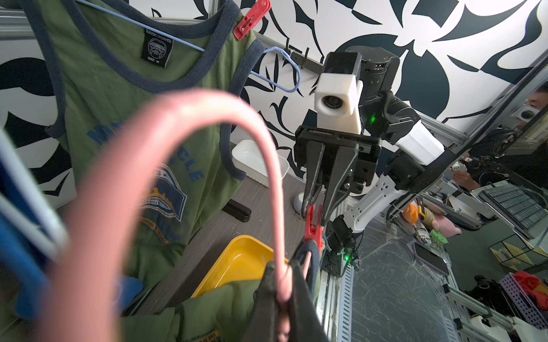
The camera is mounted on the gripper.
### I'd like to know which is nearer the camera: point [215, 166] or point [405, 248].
point [215, 166]

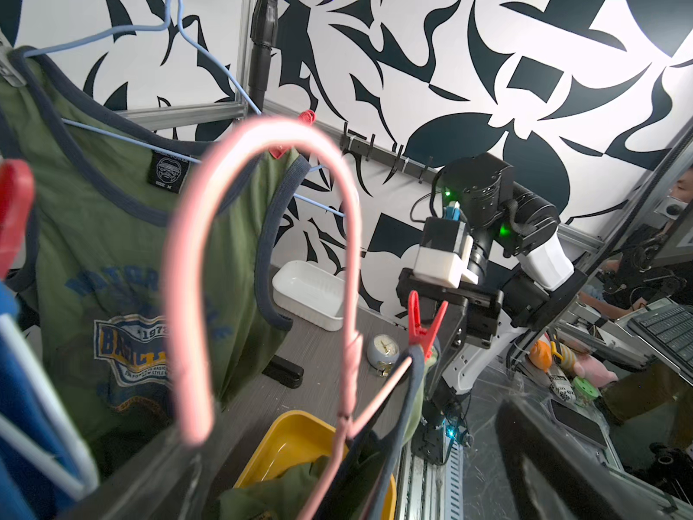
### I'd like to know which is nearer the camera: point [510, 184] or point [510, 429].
point [510, 429]

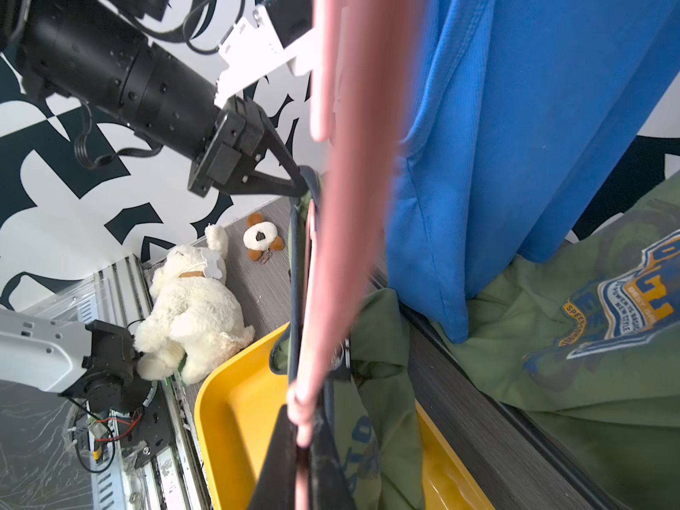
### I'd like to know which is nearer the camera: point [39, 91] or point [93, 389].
point [39, 91]

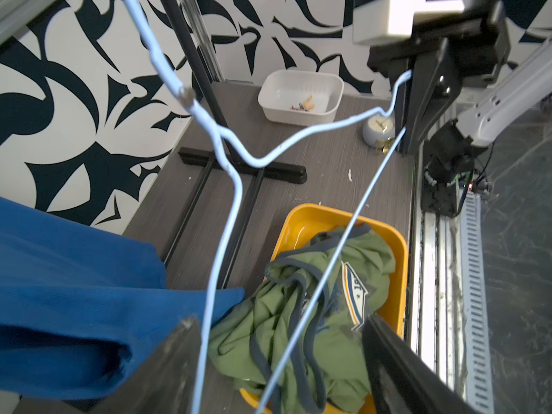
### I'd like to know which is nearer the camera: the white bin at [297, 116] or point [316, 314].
point [316, 314]

